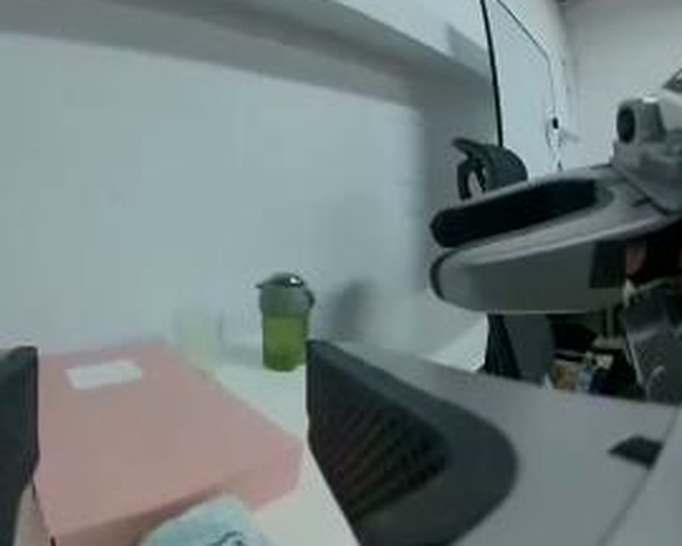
point (130,259) camera depth: 631 mm
viewer distance to point (233,261): 825 mm
point (400,120) camera range: 1309 mm
point (213,97) range from camera: 709 mm
camera-to-point (516,54) distance: 1413 mm
closer to viewer point (205,175) vs point (501,152): Point (205,175)
